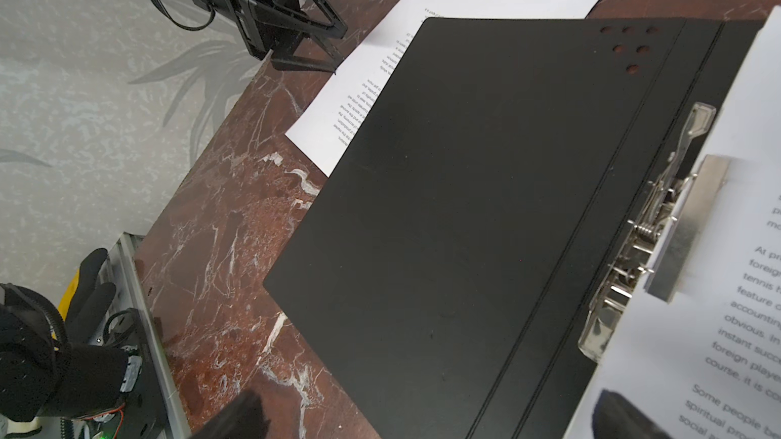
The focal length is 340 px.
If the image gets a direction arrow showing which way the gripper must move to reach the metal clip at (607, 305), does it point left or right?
right
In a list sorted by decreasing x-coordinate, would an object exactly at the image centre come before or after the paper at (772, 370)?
after
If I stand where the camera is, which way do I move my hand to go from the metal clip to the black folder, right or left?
left
